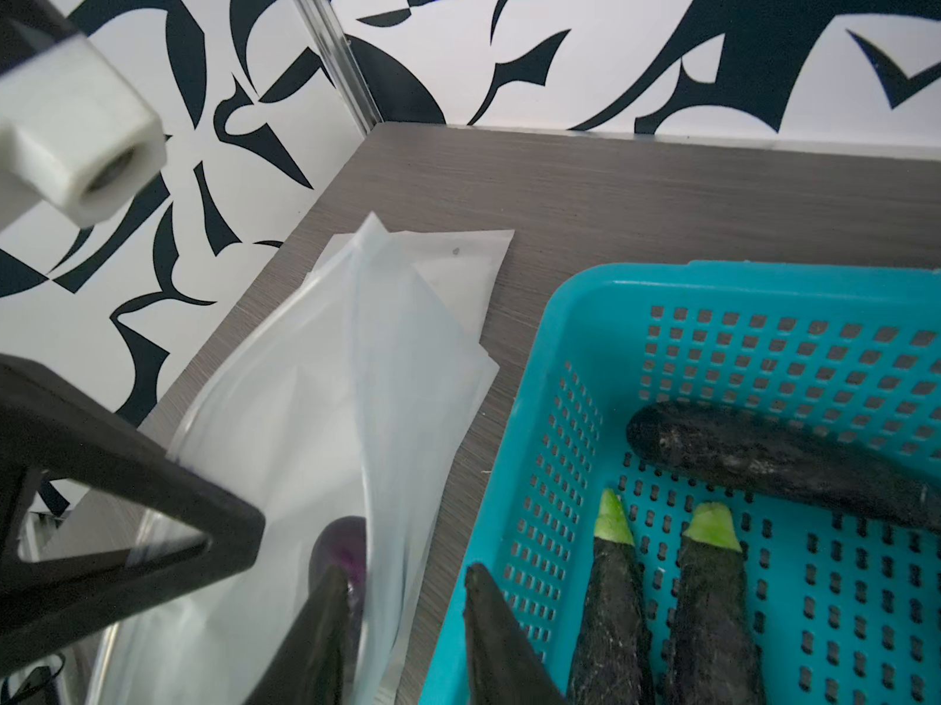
fingertips—the eggplant at pixel (736,451) distance in mm? Leave out the unit. Answer: 204
In the end effector's frame, what displacement reaches the teal basket at pixel (853,353) in mm? Answer: right by 199; up by 8; forward by 101
